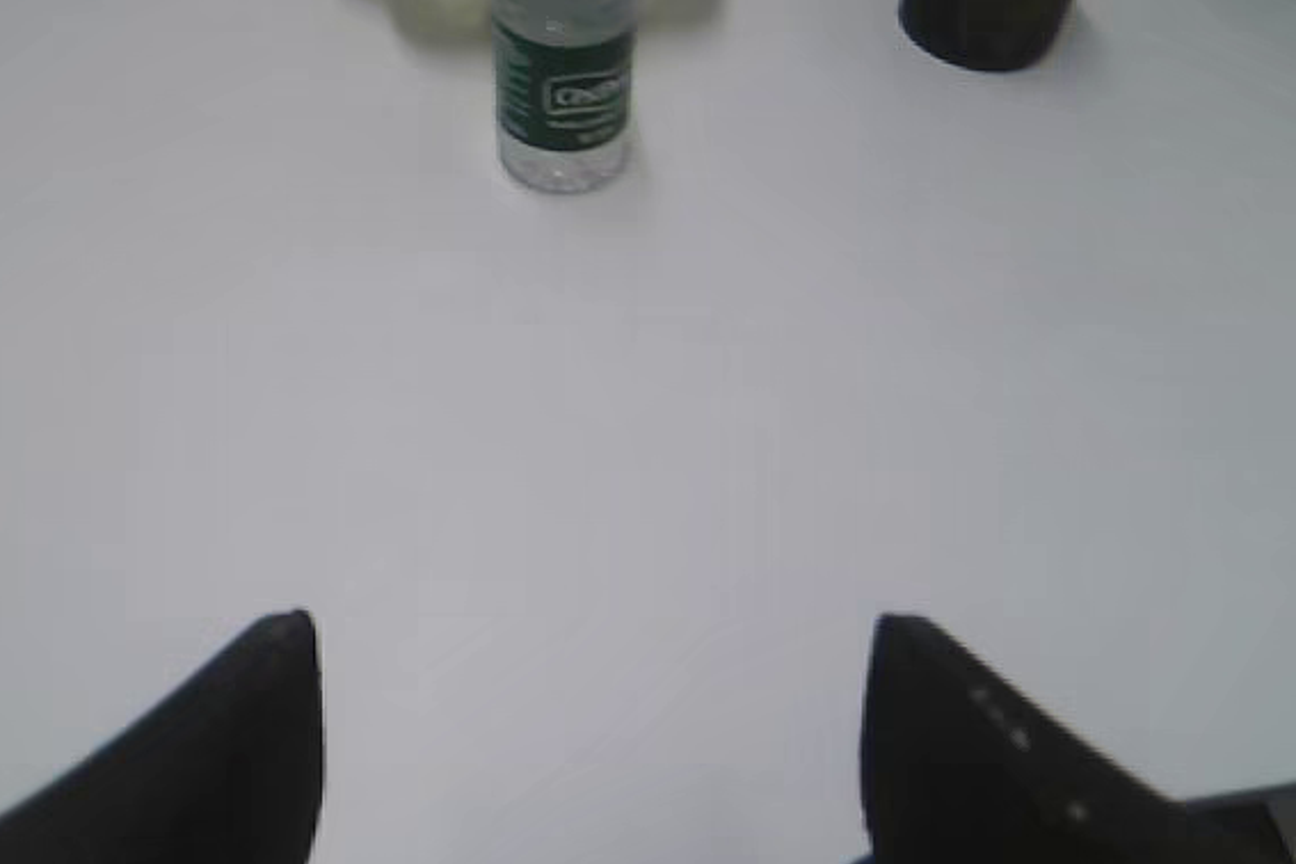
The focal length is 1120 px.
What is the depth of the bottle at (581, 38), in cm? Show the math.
True size ~ 5.4 cm
Opposite edges: (494, 38), (634, 38)
Size in pixels = 634 - 494 = 140 px
Distance from the camera = focal length * true size / size in pixels = 1120 * 5.4 / 140 = 43.2 cm
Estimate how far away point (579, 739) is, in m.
0.342
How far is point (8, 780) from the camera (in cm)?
32.7
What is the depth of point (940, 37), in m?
0.549
